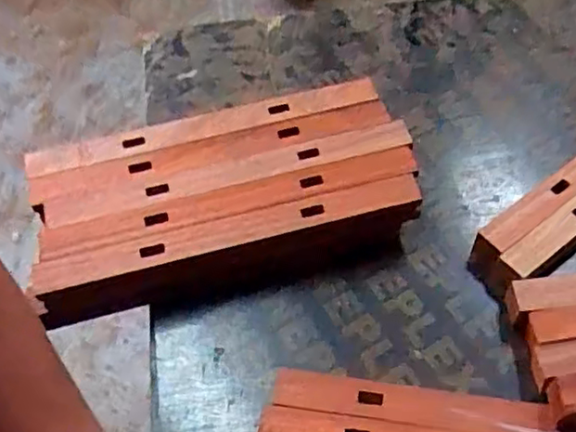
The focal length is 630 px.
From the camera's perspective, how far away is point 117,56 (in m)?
1.748

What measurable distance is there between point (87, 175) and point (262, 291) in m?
0.186

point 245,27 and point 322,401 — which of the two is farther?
point 245,27

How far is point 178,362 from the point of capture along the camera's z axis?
541mm

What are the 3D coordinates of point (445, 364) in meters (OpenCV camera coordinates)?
(0.135, 0.127, 0.522)

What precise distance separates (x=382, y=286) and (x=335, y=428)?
15.0cm

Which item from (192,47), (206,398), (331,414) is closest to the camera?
(331,414)

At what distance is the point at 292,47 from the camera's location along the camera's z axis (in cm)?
76.6

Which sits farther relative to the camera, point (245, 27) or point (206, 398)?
point (245, 27)

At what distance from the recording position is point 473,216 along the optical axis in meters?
0.613

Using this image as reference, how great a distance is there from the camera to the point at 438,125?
692 millimetres

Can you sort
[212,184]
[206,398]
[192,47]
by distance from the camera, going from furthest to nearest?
[192,47], [212,184], [206,398]

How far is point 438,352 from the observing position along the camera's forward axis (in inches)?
20.74

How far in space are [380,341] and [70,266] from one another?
265 mm

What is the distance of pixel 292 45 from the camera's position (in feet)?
2.513

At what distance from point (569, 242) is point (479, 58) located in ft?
0.899

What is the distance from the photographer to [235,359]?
21.18 inches

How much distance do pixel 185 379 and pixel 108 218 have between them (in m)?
0.151

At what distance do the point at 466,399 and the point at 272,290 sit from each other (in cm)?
20.0

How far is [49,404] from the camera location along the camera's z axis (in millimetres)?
318

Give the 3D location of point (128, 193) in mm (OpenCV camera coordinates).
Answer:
(-138, -18, 575)

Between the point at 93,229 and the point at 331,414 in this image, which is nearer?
the point at 331,414

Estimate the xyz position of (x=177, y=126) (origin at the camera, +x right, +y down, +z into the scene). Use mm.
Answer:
(-102, -82, 619)
